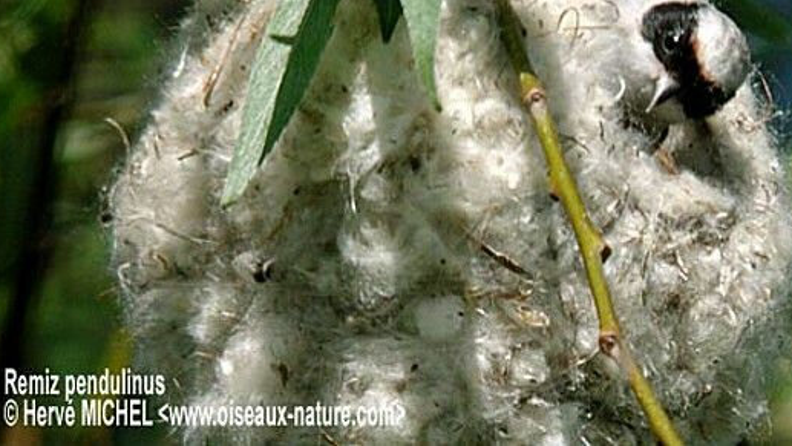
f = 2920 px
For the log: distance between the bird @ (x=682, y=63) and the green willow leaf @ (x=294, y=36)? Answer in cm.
7.9 cm
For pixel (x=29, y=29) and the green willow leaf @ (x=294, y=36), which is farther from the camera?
pixel (x=29, y=29)
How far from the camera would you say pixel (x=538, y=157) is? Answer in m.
0.465 m
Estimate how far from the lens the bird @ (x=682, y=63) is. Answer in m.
0.485 m
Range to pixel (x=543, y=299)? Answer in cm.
46.6 cm
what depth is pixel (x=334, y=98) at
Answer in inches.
18.3 in
